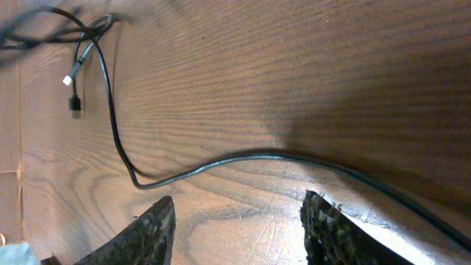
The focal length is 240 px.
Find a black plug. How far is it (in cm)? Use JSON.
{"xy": [74, 100], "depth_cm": 35.9}
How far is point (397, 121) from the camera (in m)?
0.098
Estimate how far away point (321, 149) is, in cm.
11.9
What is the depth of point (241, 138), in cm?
15.3
